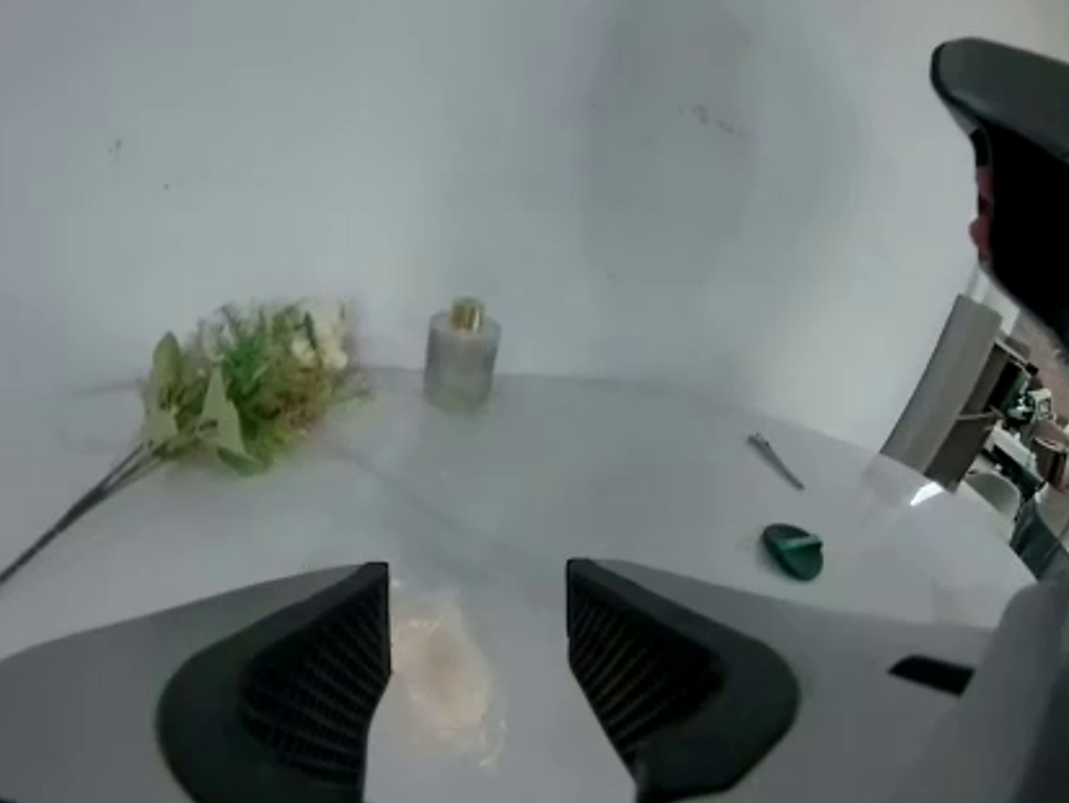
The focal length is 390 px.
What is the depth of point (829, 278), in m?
0.463
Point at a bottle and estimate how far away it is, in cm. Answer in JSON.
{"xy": [462, 353], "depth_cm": 33.8}
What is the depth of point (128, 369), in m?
0.340
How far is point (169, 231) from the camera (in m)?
0.294
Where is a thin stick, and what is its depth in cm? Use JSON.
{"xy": [133, 462], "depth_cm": 19.5}
